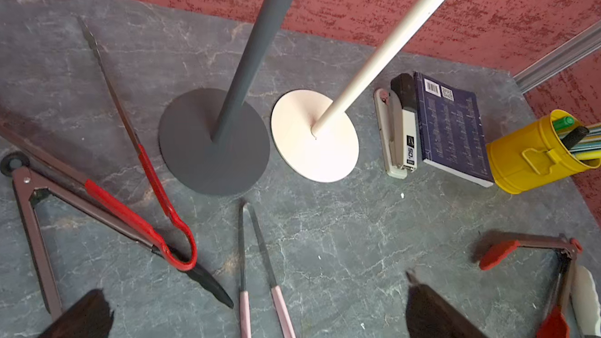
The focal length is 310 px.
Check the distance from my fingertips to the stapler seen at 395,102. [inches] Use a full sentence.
The separation between the fingertips and the stapler seen at 395,102 measures 17.6 in.
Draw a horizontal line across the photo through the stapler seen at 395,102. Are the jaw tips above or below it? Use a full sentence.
In the photo, the jaw tips are below the stapler seen at 395,102.
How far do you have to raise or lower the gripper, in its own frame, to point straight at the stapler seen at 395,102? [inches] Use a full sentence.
For the arm to point straight at the stapler seen at 395,102, its up/down shift in the end effector's frame is 3.6 in down.
